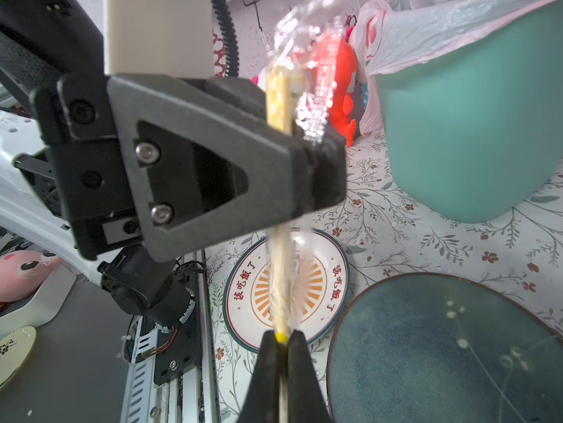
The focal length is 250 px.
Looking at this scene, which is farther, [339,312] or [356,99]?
[356,99]

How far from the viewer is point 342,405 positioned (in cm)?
24.4

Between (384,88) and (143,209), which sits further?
(384,88)

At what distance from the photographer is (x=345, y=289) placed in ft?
1.068

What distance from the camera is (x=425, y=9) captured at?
22.6 cm

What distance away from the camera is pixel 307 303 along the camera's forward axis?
350 mm

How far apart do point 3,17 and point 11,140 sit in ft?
0.416

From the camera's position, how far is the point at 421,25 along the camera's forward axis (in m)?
0.231

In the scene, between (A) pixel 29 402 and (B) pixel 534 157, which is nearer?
(B) pixel 534 157

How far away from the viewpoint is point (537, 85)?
22.5 cm

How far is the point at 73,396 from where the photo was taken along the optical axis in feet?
1.281

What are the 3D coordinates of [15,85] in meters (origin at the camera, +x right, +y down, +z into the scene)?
(-0.154, -0.068, 0.142)

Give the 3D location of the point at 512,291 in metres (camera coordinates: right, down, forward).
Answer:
(0.263, 0.085, 0.277)

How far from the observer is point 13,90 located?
14.4cm

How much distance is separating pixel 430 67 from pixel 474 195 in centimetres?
17.0

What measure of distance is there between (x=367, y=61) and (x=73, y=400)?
62.8 centimetres

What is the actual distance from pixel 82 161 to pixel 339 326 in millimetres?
284
